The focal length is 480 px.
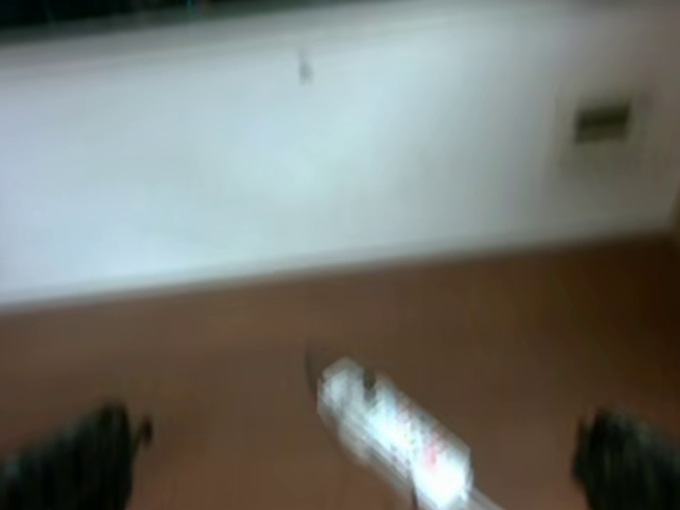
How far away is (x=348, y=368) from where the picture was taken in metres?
0.657

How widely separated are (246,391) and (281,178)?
308 mm

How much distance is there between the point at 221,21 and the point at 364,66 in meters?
0.184

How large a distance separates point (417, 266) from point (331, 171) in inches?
8.58

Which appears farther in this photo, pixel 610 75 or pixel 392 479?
pixel 610 75

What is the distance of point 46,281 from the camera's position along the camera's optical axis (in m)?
0.826

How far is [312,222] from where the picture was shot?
77.1 cm

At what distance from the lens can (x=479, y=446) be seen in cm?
54.9

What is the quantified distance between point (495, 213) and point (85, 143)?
620 millimetres

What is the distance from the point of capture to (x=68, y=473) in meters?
0.077

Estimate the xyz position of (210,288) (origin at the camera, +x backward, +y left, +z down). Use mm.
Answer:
(-813, 216, 57)

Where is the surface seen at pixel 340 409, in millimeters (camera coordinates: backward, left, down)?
(-606, -1, 196)

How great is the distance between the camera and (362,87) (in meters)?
0.631

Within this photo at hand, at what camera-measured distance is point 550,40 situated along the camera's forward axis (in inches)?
23.47

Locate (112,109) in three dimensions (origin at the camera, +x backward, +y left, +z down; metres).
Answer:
(-0.639, 0.299, -0.191)

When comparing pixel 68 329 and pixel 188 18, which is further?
pixel 68 329

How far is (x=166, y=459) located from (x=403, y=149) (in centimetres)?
51.5

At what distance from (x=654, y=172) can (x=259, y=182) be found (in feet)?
2.034

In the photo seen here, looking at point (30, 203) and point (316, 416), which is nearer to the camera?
point (316, 416)

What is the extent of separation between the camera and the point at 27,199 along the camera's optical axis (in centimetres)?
72.2

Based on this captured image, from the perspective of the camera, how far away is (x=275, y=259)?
32.16 inches

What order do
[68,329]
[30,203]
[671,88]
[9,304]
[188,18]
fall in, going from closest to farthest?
[188,18]
[671,88]
[30,203]
[68,329]
[9,304]

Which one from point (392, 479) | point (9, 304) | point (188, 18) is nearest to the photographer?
point (392, 479)
